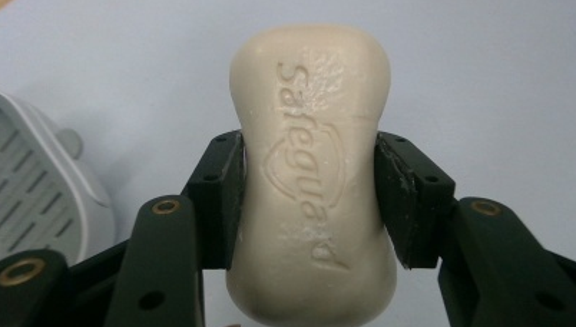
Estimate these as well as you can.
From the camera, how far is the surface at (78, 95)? About 22.3 centimetres.
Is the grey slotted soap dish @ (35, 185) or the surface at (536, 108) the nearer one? The grey slotted soap dish @ (35, 185).
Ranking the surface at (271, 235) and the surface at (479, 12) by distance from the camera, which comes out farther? The surface at (479, 12).
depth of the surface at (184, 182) About 20.6 centimetres.
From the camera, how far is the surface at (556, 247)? About 18.8 centimetres.
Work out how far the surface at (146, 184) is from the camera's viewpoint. About 20.7 centimetres.
